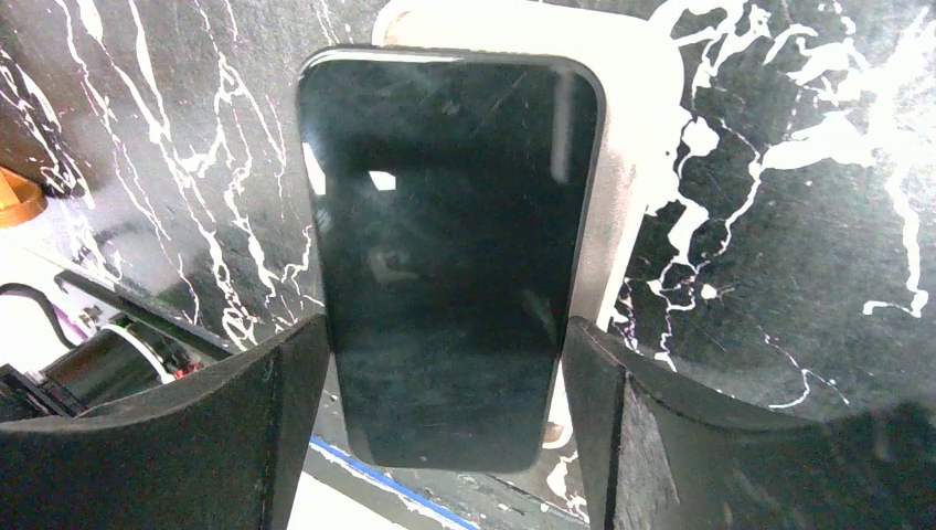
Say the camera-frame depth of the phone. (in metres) 0.116 m
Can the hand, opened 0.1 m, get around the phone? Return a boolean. true
